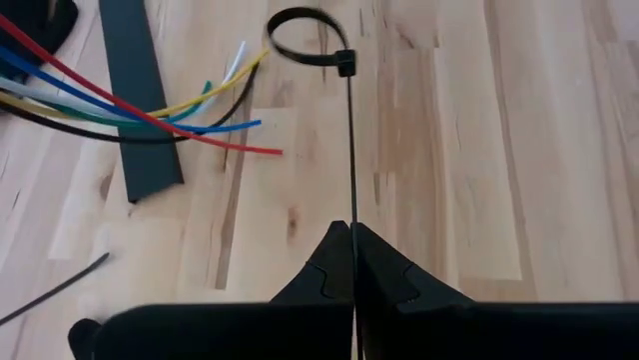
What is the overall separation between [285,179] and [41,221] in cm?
23.9

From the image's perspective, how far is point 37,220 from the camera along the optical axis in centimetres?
30.5

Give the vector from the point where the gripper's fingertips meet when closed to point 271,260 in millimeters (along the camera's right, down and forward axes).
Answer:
(-51, 43, 150)

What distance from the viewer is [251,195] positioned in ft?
0.921

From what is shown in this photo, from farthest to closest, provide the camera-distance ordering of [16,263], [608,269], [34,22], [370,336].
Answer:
[34,22] > [16,263] > [608,269] > [370,336]

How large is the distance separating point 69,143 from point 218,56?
17.7 cm

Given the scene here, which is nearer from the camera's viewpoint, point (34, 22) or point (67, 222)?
point (67, 222)

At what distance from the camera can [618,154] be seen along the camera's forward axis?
24.5 centimetres

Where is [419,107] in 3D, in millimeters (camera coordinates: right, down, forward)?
(86, -67, 285)

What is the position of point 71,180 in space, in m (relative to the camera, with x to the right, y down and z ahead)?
(-0.246, -0.003, 0.315)

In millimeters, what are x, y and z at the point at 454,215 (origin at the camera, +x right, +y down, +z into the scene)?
(103, 25, 250)

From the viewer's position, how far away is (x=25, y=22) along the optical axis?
1.252 ft

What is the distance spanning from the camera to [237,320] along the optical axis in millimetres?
35

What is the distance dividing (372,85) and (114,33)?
0.994ft

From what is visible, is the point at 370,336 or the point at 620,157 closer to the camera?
the point at 370,336

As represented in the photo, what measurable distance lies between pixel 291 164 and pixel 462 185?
5.63 inches

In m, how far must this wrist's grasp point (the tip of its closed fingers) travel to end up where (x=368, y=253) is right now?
0.029

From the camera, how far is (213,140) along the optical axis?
0.300 m

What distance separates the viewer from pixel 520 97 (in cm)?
27.3

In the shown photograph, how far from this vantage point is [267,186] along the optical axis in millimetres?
282

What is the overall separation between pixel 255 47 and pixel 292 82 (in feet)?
0.208

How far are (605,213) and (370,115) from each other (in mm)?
191

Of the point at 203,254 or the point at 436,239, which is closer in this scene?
the point at 436,239

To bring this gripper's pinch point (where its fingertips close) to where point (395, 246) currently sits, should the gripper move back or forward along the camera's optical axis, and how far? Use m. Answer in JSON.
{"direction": "forward", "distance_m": 0.139}

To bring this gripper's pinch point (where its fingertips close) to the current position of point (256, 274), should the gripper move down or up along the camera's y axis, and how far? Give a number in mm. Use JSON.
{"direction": "down", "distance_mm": 54}

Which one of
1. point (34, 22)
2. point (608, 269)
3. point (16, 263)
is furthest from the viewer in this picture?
point (34, 22)

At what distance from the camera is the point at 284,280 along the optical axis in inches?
9.97
